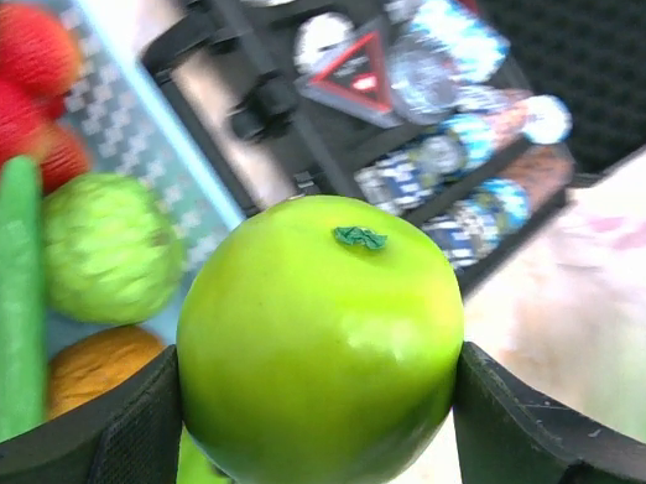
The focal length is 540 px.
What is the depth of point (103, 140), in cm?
27.7
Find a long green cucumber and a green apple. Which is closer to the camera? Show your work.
Long green cucumber: at (8, 396), depth ≈ 20.5 cm
Green apple: at (321, 326), depth ≈ 10.9 cm
Compare the depths: 10.9 < 20.5
Closer to the camera: green apple
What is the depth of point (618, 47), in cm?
44.0
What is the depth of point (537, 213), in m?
0.399
